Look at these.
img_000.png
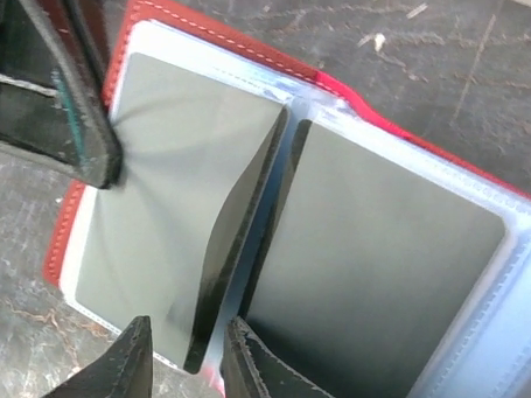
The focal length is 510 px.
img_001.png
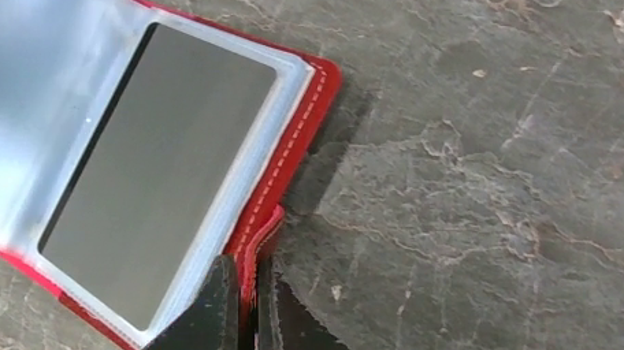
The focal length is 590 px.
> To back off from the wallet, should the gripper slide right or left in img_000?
Left
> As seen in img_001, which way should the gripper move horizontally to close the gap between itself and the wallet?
Left
